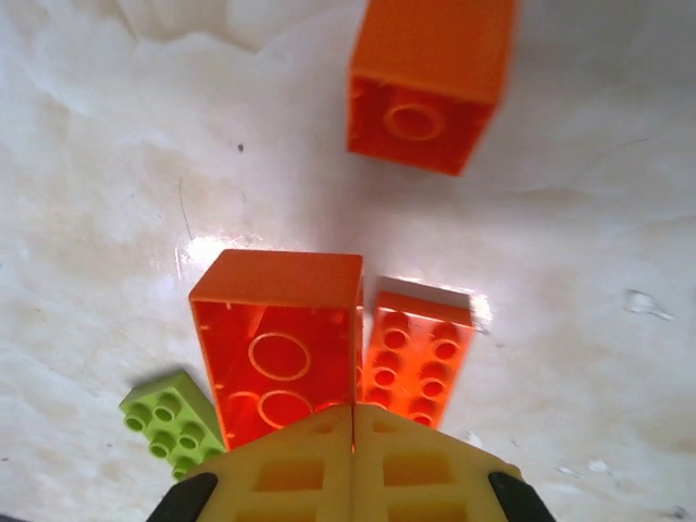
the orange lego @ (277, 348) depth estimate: 10.3 centimetres.
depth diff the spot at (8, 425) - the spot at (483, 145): 9.0 centimetres.
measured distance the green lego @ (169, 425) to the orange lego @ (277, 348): 10.2 centimetres.
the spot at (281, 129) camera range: 12.4 centimetres.
